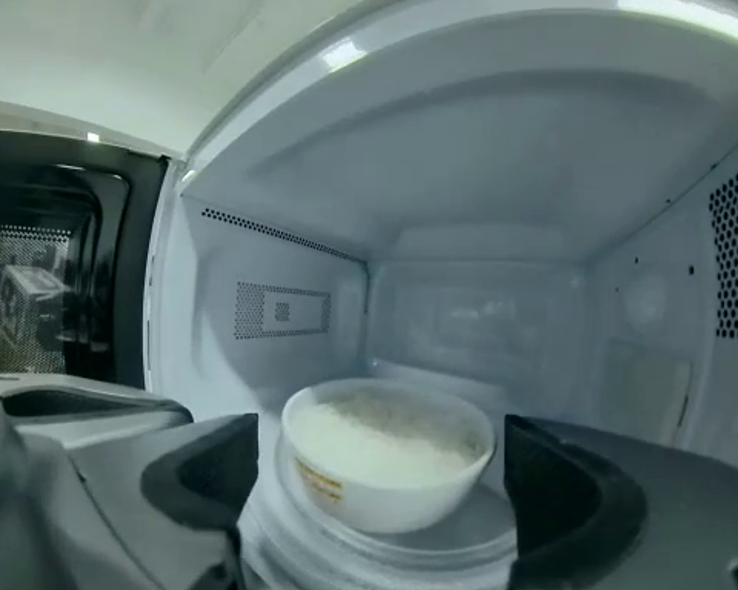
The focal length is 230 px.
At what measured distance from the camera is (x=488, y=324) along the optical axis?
0.844ft

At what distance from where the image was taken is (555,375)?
0.674 ft

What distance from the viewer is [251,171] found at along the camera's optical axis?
109mm

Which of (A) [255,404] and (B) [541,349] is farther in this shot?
(B) [541,349]

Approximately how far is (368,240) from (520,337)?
207 mm

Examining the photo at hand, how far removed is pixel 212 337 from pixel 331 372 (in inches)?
6.50

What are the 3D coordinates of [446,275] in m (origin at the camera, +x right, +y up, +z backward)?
(0.099, 0.025, -0.287)

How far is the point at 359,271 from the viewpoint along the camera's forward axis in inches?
12.58

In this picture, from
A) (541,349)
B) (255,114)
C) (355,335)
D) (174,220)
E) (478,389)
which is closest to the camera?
(255,114)

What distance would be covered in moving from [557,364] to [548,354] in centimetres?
1.6

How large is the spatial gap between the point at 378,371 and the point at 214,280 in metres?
0.25

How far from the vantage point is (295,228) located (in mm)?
212

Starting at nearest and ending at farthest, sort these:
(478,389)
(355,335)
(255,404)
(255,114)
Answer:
(255,114)
(255,404)
(478,389)
(355,335)

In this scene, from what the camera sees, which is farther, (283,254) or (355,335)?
(355,335)

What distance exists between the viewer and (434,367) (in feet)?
0.96

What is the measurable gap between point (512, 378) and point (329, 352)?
0.761 ft

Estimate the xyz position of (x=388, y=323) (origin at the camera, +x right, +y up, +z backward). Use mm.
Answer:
(28, -41, -329)

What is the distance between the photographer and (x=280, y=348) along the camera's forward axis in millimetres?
239

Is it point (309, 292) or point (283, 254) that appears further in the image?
point (309, 292)

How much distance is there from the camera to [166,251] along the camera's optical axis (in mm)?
130

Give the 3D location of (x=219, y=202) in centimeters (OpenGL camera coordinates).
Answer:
(-10.6, 6.7, -14.4)

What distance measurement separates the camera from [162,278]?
129 mm

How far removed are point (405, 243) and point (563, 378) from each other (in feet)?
0.78
